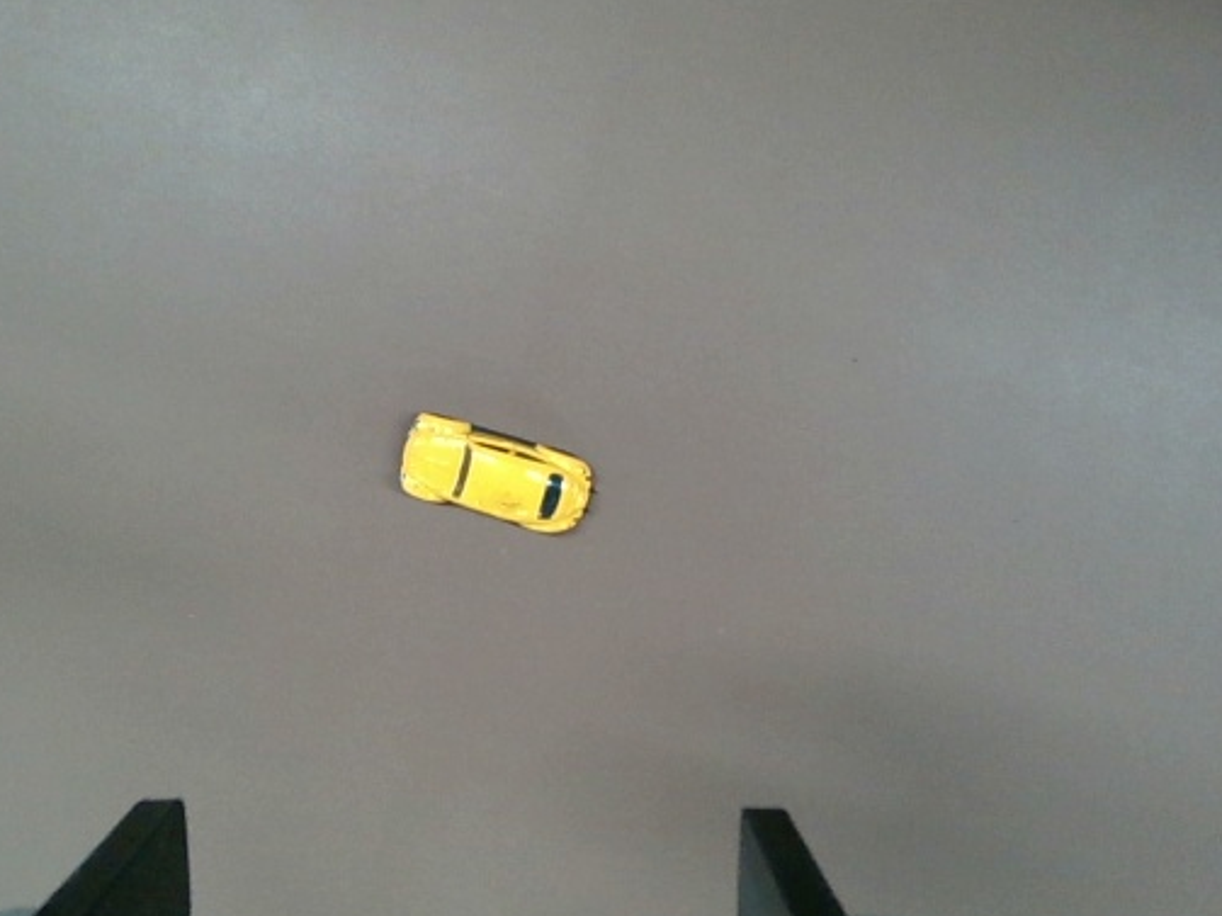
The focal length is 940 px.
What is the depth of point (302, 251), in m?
0.534
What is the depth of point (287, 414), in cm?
54.7
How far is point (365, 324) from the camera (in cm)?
53.7
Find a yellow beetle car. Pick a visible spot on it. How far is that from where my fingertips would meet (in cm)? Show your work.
Where the fingertips would meet: pixel (471, 827), depth ≈ 16.4 cm
Yellow beetle car: pixel (460, 462), depth ≈ 51.8 cm
Forward = object depth - fingertip depth = 51.8 - 16.4 = 35.4 cm
Right of the fingertips ≈ -2.9 cm
Down from the fingertips ≈ -7.2 cm
Straight-line distance = sqrt(forward^2 + right^2 + down^2) = sqrt(35.4^2 + (-2.9)^2 + (-7.2)^2) = 36.2 cm
